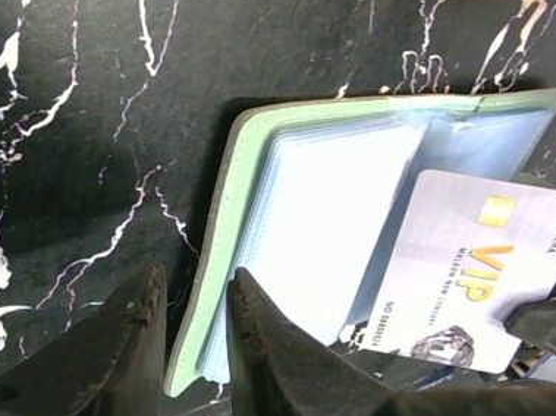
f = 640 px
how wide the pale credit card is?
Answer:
about 5.3 centimeters
